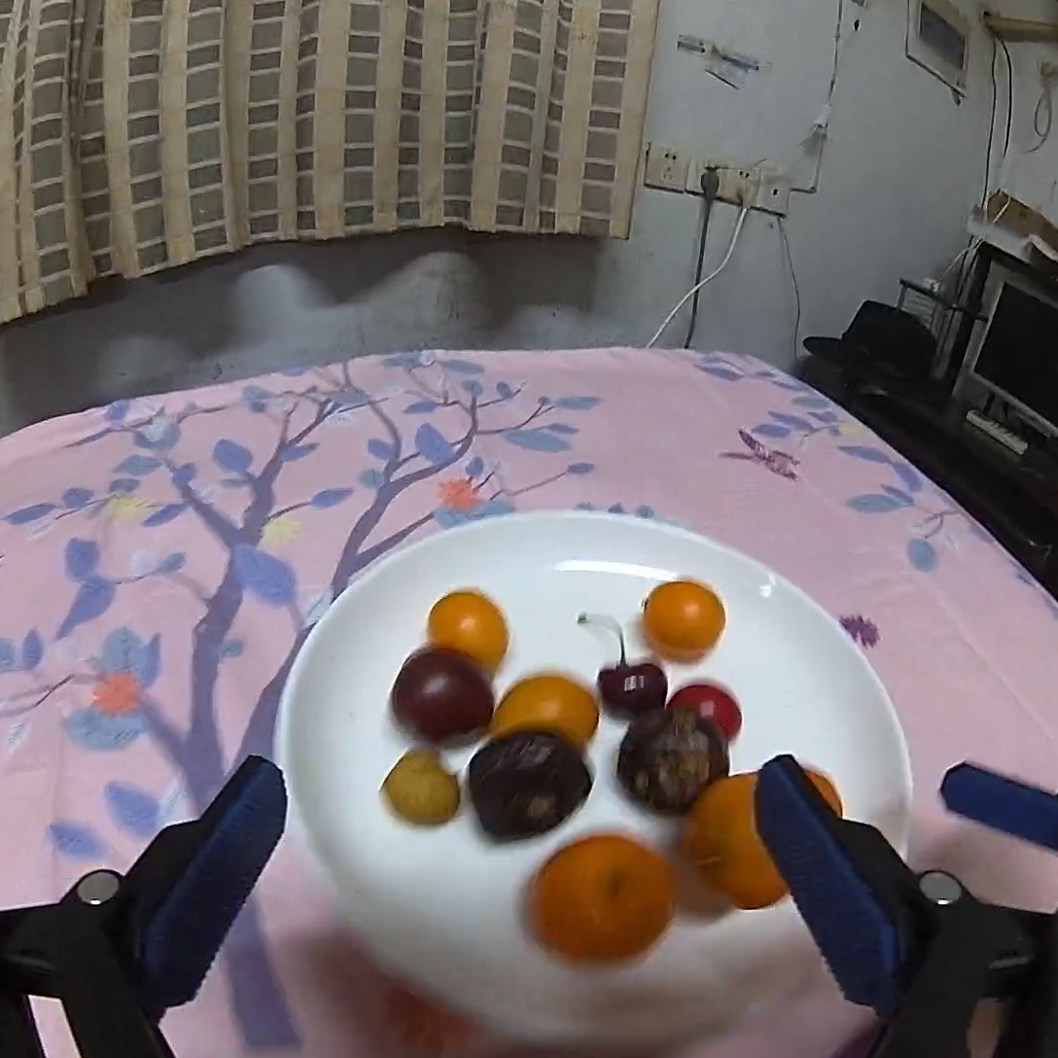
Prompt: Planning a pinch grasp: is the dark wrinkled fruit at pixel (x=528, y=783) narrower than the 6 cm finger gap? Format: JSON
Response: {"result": true}

